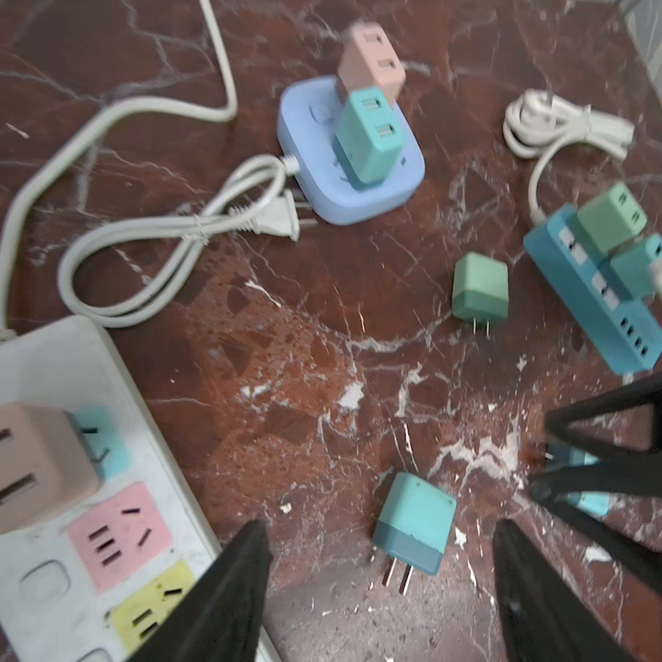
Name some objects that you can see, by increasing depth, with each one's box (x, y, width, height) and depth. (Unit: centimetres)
1. teal plug adapter: [335, 87, 70, 98]; 22.8 cm
2. teal plug adapter: [373, 472, 84, 123]; 23.4 cm
3. pink plug adapter: [337, 23, 68, 81]; 24.1 cm
4. blue power strip: [277, 76, 148, 149]; 27.0 cm
5. teal plug adapter: [452, 252, 57, 83]; 29.5 cm
6. teal plug adapter: [570, 183, 77, 80]; 30.9 cm

